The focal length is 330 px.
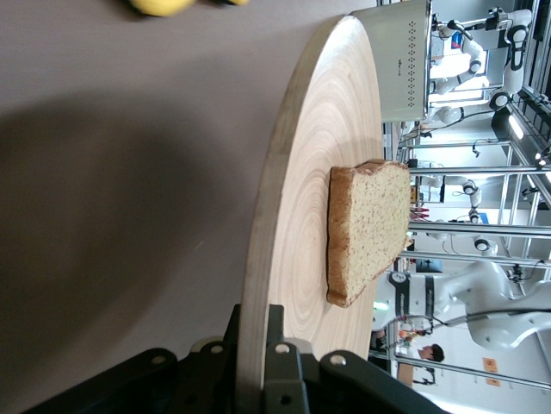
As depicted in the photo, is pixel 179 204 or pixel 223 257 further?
pixel 223 257

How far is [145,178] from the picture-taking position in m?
0.223

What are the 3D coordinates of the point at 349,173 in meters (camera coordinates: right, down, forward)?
(0.053, -0.027, 0.248)

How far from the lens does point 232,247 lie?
1.074 ft

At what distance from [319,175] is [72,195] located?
151 mm

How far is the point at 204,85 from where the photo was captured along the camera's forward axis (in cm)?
28.0

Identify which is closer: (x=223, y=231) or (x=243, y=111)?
(x=223, y=231)

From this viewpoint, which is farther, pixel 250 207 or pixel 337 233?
pixel 250 207

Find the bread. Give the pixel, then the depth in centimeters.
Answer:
(367, 228), 28.1 centimeters

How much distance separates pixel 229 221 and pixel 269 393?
0.239m

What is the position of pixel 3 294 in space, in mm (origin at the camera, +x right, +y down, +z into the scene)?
(-122, 37, 147)

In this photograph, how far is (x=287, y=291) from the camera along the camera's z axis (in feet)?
0.659

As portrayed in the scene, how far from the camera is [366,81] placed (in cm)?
26.0

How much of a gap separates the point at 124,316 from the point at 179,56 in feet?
0.619

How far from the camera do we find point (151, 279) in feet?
0.752

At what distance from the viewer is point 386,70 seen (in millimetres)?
753

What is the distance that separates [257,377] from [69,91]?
0.552 feet

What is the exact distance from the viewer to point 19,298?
6.03 inches
